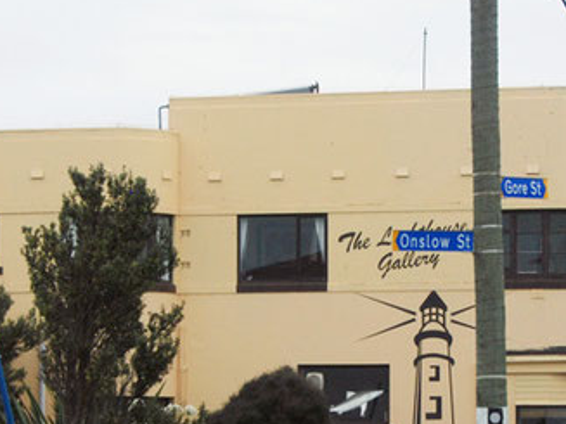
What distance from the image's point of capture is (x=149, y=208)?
79.8 feet

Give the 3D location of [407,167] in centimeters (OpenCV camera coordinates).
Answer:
(250, -90, 3763)

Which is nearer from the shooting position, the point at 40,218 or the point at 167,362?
the point at 167,362

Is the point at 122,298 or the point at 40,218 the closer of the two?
the point at 122,298

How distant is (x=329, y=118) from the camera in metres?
38.1

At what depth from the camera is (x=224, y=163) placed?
38.5 metres

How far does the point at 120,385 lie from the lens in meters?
26.1

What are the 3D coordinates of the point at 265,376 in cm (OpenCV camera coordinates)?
(-24, 225, 2573)

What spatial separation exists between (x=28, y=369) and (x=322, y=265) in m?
6.40

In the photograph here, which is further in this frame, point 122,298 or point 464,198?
point 464,198

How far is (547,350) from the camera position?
35.9m

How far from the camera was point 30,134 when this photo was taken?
38.8 meters

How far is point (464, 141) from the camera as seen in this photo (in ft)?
123

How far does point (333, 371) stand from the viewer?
37778 millimetres

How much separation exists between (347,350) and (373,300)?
3.73 ft

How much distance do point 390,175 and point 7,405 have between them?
10.9 meters

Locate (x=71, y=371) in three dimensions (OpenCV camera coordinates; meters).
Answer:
(-2.70, 2.04, 24.26)

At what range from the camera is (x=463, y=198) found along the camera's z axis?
37.4m

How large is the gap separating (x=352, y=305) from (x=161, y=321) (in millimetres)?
12895

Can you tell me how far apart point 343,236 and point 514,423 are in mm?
5152

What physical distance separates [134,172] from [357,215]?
4532mm
